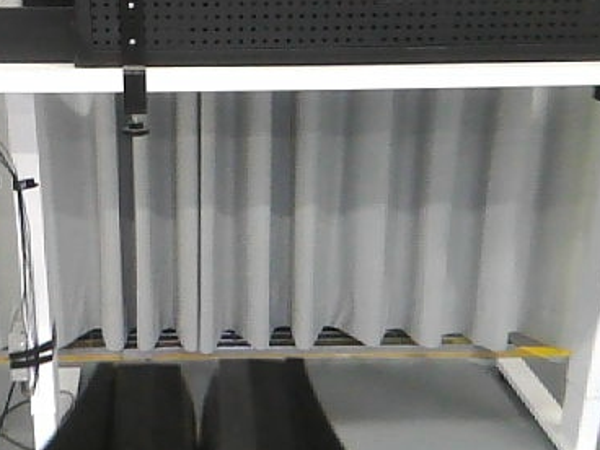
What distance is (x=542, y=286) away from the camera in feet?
6.84

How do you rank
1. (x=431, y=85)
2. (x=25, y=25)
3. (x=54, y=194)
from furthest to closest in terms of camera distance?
(x=54, y=194)
(x=431, y=85)
(x=25, y=25)

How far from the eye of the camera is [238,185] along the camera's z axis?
1849 millimetres

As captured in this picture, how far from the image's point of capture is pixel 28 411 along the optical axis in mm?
1691

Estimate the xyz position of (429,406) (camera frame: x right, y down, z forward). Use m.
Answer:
(0.284, 0.404, 1.859)

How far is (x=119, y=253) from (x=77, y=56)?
0.89m

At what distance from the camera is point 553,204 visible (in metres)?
2.00

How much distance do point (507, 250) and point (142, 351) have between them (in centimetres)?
89.7

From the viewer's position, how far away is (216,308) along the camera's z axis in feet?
6.37

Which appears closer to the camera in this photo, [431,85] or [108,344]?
[431,85]

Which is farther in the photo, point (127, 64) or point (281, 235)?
point (281, 235)

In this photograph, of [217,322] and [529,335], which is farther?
[529,335]

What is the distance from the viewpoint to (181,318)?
6.321 ft

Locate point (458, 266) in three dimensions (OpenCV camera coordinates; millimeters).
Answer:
(380, 100, 2025)

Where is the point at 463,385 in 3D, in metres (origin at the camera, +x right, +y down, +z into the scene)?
(0.375, 0.372, 1.949)

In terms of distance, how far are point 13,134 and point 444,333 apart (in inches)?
48.06

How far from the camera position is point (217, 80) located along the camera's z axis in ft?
3.42

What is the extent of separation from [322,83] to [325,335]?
110.1 cm

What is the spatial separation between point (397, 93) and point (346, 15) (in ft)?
2.57

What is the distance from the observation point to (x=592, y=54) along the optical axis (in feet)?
3.73

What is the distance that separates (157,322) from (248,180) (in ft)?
1.38

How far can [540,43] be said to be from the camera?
44.05 inches

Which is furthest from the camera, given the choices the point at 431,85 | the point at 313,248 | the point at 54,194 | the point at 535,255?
the point at 535,255
